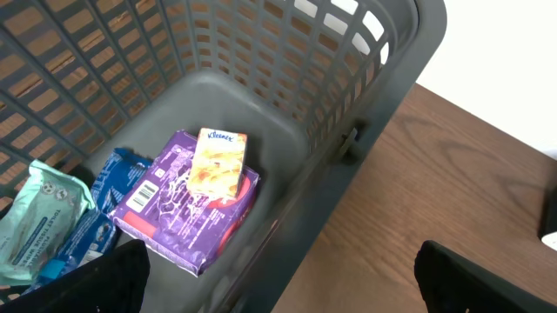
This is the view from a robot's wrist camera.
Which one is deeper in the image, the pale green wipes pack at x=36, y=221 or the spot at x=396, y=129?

When the spot at x=396, y=129 and the pale green wipes pack at x=36, y=221 are compared by camera distance, the farther is the spot at x=396, y=129.

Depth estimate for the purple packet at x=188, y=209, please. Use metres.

From the viewpoint of this photo, the purple packet at x=188, y=209 is 0.308 m away.

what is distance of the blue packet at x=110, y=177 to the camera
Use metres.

Along the camera's viewing axis, the blue packet at x=110, y=177 is 0.339 m out.

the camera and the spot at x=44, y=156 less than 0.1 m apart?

no

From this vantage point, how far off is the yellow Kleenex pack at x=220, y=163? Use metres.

From where the picture was taken, the yellow Kleenex pack at x=220, y=163 is about 0.309 m away.

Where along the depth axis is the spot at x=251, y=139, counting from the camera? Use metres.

The distance from the camera to the spot at x=251, y=139 is 0.414 m.

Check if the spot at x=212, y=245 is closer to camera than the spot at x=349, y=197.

yes

